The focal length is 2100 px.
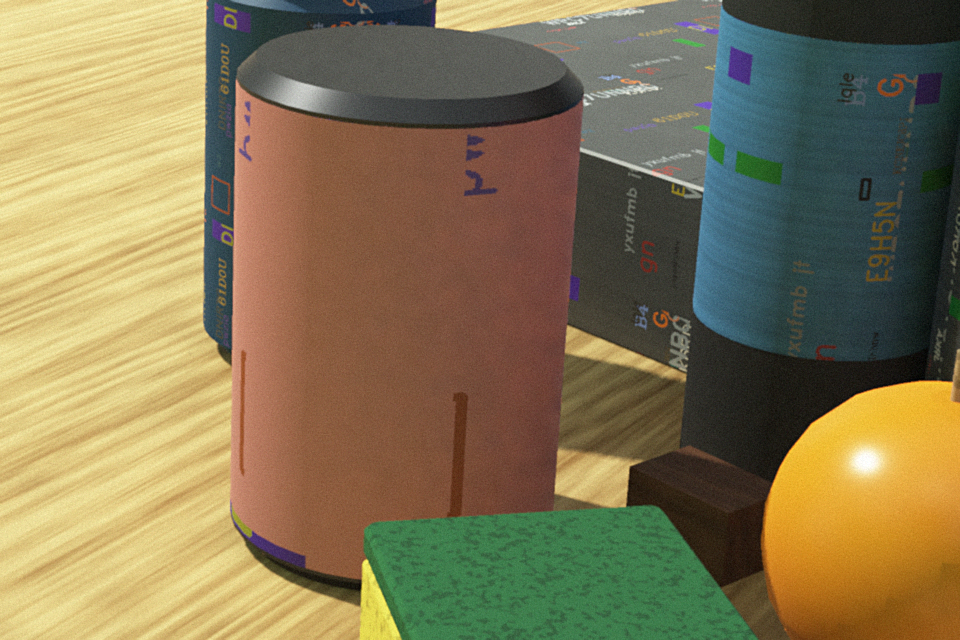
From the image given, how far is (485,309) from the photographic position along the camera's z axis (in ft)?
1.415

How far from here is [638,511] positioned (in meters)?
0.405

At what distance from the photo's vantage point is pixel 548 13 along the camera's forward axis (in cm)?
102.3

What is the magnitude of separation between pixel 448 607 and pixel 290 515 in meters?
0.092

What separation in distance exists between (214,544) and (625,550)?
11.9 centimetres

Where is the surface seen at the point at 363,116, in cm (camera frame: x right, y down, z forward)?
(-2.3, -4.0, 41.4)

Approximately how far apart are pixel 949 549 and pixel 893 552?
1.0cm

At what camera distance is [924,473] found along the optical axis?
38.9 centimetres

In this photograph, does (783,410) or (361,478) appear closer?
(361,478)

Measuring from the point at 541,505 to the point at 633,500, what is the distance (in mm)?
26

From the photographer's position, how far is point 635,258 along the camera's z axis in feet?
1.933

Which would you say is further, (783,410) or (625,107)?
(625,107)

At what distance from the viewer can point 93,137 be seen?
2.542 feet

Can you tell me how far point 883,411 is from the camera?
1.327 feet

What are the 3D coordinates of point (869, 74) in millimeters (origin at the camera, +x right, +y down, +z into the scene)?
(86, -54, 464)

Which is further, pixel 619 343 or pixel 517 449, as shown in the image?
pixel 619 343

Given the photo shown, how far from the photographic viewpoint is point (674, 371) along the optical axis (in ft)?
1.921

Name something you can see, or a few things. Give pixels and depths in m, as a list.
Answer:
- block (707, 508): 0.463 m
